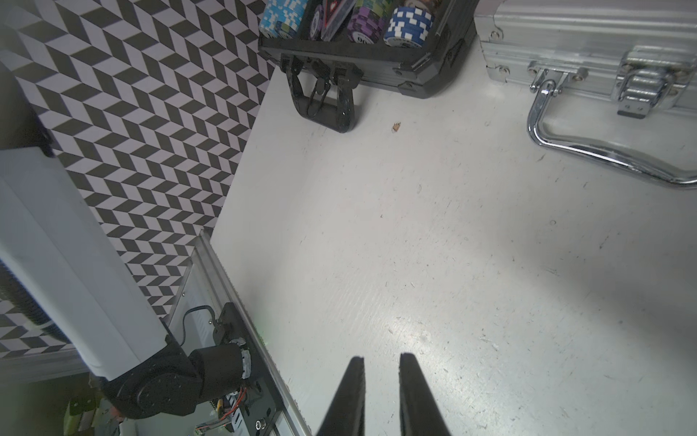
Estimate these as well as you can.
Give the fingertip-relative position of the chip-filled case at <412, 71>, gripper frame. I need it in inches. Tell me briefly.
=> Go 2 inches right, 4 inches up and 7 inches forward.
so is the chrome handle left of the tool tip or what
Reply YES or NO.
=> NO
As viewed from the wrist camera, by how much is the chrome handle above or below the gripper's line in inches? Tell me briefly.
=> 2 inches up relative to the gripper axis.
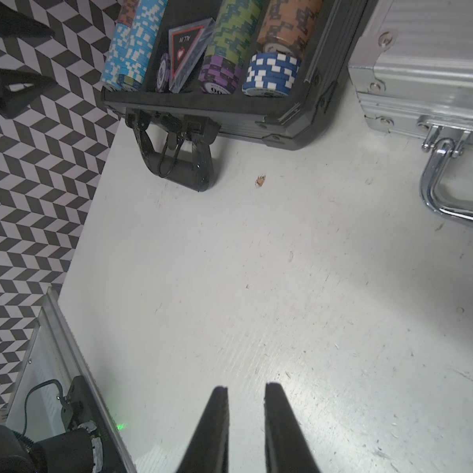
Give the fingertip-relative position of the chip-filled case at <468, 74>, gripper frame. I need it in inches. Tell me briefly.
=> Go 4 inches right, 4 inches up and 3 inches forward.
